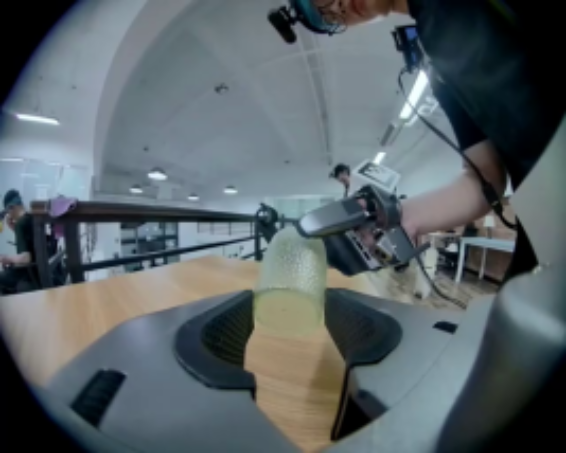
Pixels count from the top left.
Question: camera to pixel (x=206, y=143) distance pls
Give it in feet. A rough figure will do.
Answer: 11

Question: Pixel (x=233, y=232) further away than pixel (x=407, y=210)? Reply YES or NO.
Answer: YES.

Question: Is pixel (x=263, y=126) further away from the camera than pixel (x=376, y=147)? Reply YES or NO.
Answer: NO.

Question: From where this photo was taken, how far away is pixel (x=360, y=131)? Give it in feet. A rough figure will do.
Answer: 10

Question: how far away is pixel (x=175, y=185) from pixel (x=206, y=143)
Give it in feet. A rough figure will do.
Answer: 10

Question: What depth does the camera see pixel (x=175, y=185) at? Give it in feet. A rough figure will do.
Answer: 16

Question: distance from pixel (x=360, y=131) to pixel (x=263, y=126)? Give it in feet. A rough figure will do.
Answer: 9

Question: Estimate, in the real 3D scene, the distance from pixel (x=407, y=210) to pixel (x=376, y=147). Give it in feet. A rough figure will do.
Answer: 17

